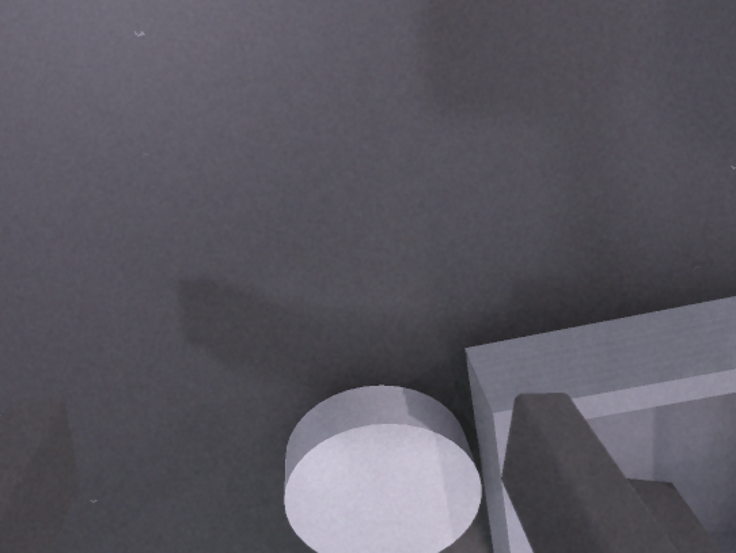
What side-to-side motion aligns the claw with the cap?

right: 1.0 in

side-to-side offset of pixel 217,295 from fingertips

left: 0.8 in

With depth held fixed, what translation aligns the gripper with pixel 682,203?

right: 4.1 in; up: 1.0 in

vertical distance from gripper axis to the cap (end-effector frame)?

down: 2.1 in

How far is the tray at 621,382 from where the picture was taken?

approximately 5.8 in

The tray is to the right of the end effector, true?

yes

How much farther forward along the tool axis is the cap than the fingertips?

approximately 1.8 in

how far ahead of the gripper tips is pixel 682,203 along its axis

approximately 2.3 in

